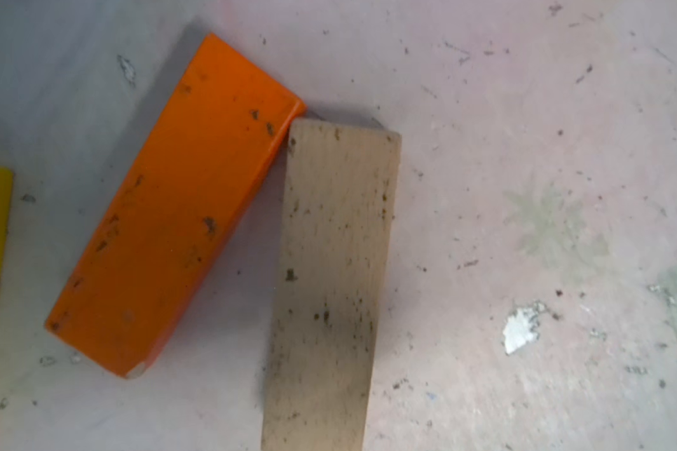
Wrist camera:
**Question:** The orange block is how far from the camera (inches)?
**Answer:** 4.4 inches.

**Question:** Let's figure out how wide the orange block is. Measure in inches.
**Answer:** 1.2 inches.

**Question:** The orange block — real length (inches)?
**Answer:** 3.4 inches.

